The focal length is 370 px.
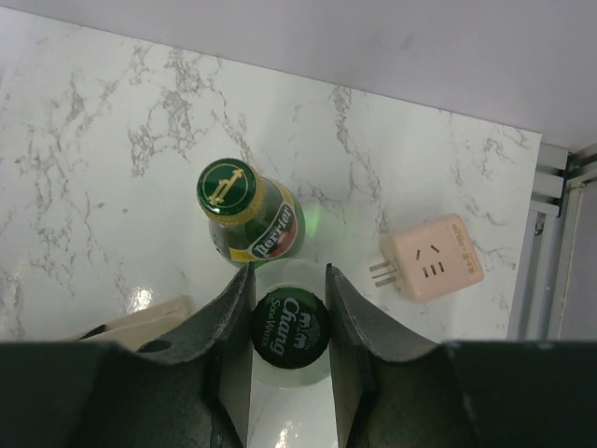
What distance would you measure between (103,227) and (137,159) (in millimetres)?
72

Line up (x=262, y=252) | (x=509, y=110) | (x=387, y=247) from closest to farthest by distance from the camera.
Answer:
1. (x=262, y=252)
2. (x=387, y=247)
3. (x=509, y=110)

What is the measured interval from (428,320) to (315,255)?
0.381 feet

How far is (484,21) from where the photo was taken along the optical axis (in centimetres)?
23.7

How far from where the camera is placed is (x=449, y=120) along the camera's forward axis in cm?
35.1

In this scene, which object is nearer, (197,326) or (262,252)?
(197,326)

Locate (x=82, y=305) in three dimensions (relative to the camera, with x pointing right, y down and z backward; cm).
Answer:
(-19.5, 7.4, -33.0)

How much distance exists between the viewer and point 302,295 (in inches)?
4.37

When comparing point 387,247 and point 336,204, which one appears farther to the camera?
point 336,204

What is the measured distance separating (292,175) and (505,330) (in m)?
0.238

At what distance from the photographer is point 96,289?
13.05 inches

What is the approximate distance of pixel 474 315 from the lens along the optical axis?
0.324m

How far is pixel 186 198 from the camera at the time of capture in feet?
1.125

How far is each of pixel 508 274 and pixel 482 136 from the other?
132mm

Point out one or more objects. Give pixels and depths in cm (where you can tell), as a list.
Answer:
- green Perrier bottle (247, 213): 15.5 cm
- clear Chang soda water bottle (290, 330)
- pink plug adapter (436, 262): 27.4 cm

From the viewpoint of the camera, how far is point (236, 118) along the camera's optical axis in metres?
0.354

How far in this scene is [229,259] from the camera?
22.7 cm

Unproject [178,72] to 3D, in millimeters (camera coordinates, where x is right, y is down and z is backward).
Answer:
(-118, -152, -361)
